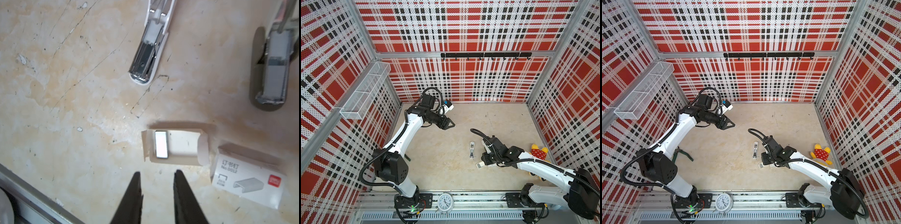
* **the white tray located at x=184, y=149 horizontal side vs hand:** right
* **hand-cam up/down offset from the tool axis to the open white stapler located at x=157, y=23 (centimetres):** up 7
